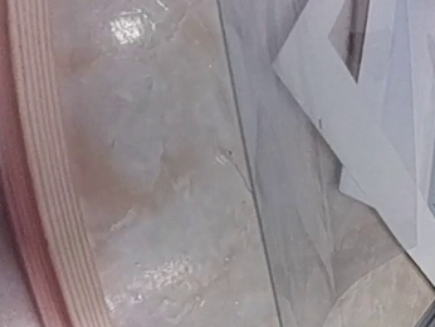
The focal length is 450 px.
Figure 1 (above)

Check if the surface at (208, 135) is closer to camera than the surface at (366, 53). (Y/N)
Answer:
Y.
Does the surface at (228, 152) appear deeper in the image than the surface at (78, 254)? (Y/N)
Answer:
Y.
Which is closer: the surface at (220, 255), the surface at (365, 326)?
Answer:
surface at (220, 255)
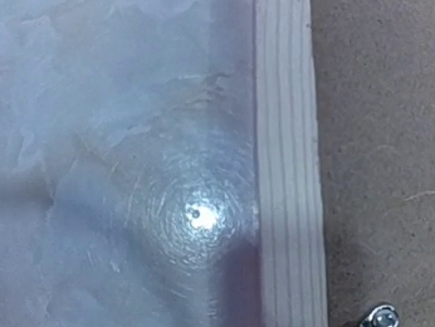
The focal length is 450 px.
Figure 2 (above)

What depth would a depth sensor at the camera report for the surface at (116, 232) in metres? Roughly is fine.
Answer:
0.12
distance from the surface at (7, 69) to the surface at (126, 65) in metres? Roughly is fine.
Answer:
0.04
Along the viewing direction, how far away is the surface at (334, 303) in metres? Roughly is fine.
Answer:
0.10
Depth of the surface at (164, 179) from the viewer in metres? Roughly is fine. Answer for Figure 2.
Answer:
0.12
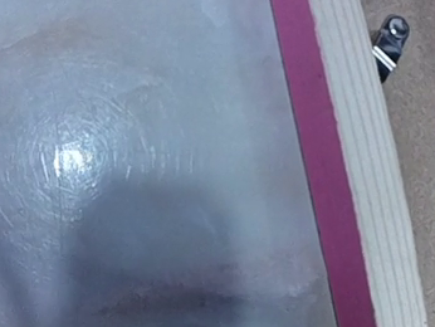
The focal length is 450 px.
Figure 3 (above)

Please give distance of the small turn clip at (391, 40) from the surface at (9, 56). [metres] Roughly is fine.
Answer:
0.10
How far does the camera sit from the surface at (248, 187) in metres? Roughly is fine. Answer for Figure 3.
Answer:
0.11
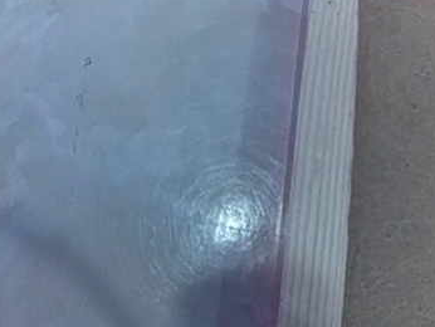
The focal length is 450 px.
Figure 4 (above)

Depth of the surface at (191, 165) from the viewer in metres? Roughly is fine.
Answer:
0.12
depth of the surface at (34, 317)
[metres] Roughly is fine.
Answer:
0.11
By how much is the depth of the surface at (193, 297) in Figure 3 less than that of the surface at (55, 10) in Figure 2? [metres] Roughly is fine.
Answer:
0.03
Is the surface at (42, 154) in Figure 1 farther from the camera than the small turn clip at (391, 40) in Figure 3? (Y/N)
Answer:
Y.
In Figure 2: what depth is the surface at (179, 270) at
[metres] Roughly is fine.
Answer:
0.11
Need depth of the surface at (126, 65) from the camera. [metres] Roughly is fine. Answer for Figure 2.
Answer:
0.13
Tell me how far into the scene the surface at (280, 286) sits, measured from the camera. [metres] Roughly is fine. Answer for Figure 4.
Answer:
0.10
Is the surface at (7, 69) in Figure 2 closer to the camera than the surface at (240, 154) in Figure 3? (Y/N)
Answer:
N.
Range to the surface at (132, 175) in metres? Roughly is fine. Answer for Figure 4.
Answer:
0.12
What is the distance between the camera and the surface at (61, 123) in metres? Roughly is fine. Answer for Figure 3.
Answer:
0.10
